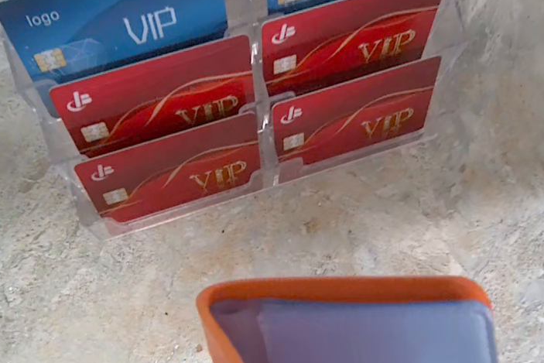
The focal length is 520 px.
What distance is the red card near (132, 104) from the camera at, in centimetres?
22.9
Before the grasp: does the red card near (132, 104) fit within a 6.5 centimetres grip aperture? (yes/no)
yes
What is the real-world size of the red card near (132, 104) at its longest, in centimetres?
8.5
